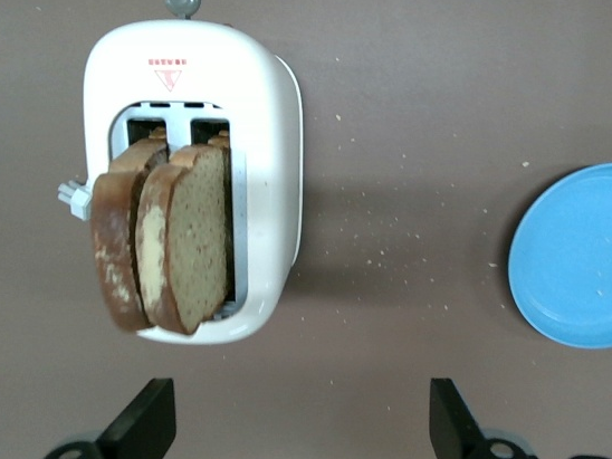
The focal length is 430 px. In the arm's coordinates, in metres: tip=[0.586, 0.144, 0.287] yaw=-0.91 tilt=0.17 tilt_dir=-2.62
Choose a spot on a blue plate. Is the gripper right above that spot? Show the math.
Blue plate: at (596, 260)
Going straight down, the gripper lands at: (327, 210)
Gap right in the picture ~ 0.285 m
Gap up in the picture ~ -0.057 m
Picture right, in the arm's axes = (cos(yaw), sin(yaw)) = (cos(-0.91), sin(-0.91)) = (0.614, -0.790)
Picture up, in the arm's axes = (-sin(yaw), cos(yaw)) = (0.790, 0.614)
Move = gap right * picture right + gap up * picture up = 0.285 * (0.614, -0.790) + (-0.057) * (0.790, 0.614) = (0.130, -0.260) m
New position = tip + move = (0.586, 0.144) + (0.130, -0.260) = (0.716, -0.116) m
Length of the move = sqrt(0.130**2 + (-0.260)**2) = 0.291 m
Lined up (within 0.02 m)? 0.291 >= 0.02, so no
